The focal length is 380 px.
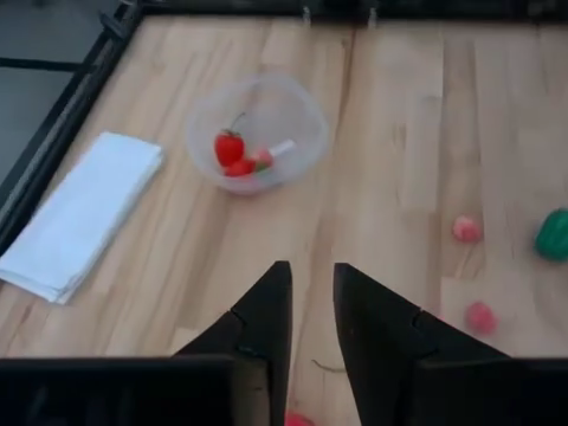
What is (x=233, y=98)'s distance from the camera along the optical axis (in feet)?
1.890

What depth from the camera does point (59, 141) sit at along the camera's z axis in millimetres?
550

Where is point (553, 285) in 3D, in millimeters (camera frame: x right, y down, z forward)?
(280, 76, 400)

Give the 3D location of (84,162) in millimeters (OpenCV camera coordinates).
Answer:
(-280, -71, 531)

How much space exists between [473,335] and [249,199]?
0.292 metres

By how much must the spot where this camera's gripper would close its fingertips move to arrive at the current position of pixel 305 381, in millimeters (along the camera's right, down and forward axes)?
(13, 146, 265)

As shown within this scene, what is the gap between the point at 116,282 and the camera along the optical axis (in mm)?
447

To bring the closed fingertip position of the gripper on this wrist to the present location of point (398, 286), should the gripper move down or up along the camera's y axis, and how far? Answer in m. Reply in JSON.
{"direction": "down", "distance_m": 0.060}

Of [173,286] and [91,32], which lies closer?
[173,286]

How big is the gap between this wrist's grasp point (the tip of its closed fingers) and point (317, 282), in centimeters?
32.2

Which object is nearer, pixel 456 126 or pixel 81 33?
pixel 456 126

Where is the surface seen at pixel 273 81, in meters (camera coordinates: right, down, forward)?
(-0.016, -0.201, 0.585)

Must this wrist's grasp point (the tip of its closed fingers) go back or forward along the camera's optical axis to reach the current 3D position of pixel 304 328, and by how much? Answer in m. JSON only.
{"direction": "forward", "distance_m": 0.291}

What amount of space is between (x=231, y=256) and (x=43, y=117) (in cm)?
181.1

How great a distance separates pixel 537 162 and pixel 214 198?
405 mm

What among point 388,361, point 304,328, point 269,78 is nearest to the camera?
point 388,361

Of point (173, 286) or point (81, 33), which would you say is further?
point (81, 33)

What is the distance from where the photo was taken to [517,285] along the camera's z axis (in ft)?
1.322

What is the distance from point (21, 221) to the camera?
492mm

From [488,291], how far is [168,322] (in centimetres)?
34.3

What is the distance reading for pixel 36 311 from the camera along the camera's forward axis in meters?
0.437

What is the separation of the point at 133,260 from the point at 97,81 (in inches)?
13.14

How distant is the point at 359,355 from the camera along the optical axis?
0.276ft

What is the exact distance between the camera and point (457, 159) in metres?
0.488

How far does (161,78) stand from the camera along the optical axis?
617mm

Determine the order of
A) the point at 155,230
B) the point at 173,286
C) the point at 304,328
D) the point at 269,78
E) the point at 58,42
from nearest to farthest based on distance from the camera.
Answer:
the point at 304,328 → the point at 173,286 → the point at 155,230 → the point at 269,78 → the point at 58,42

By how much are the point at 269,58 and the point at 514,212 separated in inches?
16.43
